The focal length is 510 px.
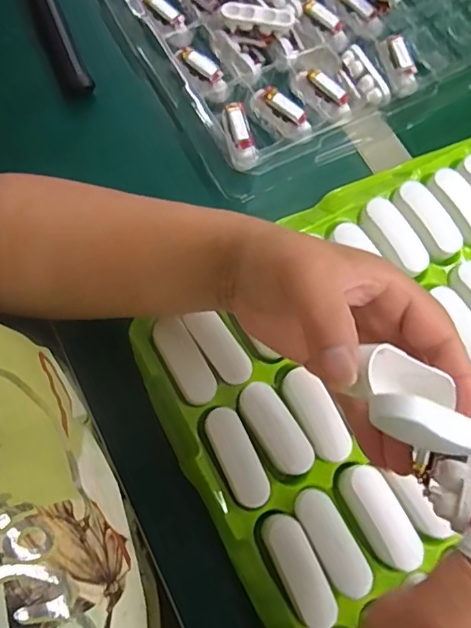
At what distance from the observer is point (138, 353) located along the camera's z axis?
1.212 ft

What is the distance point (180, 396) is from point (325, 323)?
17.1 cm

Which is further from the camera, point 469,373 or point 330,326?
point 469,373

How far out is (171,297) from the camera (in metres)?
0.312

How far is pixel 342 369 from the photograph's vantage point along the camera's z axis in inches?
8.53

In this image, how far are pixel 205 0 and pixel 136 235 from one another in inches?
11.33

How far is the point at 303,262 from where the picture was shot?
0.242m

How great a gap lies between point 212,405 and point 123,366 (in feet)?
0.750

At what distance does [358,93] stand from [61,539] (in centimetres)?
40.8

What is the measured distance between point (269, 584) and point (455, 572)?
15.8cm

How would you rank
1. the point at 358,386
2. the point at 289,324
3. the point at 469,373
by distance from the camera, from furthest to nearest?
the point at 289,324 > the point at 469,373 > the point at 358,386

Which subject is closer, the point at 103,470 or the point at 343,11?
the point at 103,470

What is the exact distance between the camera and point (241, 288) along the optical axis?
0.284 m

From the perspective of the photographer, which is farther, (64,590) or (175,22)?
(175,22)

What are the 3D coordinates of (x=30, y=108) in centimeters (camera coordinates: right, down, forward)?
(-18.8, -18.8, 44.1)

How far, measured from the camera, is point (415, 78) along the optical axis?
45.8 cm

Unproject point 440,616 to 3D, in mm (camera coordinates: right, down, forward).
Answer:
(78, 116, 215)

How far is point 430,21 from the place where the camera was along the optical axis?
0.495 m

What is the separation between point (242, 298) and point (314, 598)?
7.61 inches

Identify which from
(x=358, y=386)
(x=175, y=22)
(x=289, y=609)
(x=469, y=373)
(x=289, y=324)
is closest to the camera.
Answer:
(x=358, y=386)

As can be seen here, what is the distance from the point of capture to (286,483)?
35.8 centimetres

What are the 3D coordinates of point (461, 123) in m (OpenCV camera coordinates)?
(0.208, -0.179, 0.481)

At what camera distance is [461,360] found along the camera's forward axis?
0.840 feet
